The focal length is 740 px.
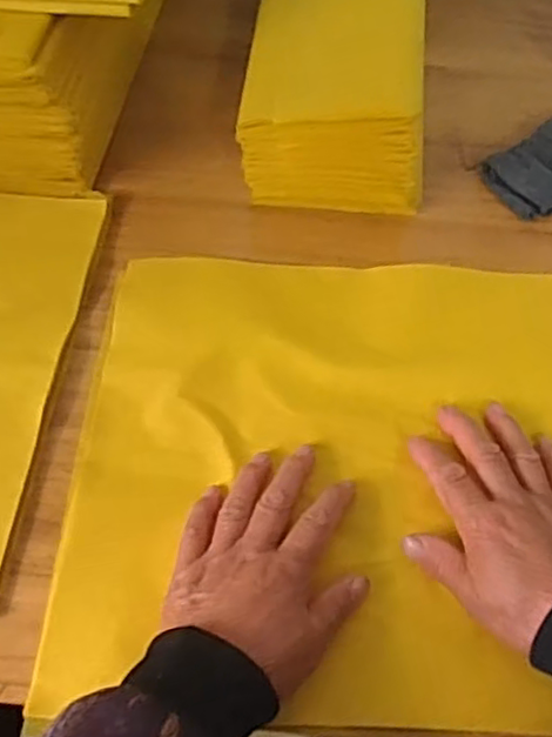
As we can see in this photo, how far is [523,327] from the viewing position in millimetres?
477

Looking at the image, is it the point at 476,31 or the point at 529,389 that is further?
the point at 476,31

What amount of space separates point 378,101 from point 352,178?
0.063 m

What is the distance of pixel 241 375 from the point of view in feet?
1.587

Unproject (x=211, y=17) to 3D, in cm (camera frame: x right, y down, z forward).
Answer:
(-5.8, -32.4, 69.2)

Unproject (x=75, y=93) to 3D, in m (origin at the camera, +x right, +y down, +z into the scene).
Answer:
(-0.138, -0.191, 0.531)

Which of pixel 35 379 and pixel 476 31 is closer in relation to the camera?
pixel 35 379

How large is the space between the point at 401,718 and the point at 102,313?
1.047ft

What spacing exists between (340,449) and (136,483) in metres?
0.124

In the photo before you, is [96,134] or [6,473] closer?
[6,473]

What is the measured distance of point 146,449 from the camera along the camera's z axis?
0.466 m

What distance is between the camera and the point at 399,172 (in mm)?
520

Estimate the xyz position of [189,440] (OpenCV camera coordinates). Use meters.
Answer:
(-0.052, 0.044, 0.468)

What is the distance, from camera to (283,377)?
481 millimetres

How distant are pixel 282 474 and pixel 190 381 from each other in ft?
0.303

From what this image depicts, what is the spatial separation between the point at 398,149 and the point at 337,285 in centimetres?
10.1

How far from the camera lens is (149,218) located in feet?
1.869

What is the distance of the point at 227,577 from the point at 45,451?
0.150m

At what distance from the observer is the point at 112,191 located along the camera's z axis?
22.73 inches

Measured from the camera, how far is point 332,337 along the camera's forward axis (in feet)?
1.606

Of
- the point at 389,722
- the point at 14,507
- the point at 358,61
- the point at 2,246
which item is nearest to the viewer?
the point at 389,722

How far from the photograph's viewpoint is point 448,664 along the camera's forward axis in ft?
1.301

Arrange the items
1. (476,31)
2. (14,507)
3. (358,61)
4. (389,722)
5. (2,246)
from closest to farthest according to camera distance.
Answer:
(389,722)
(14,507)
(358,61)
(2,246)
(476,31)
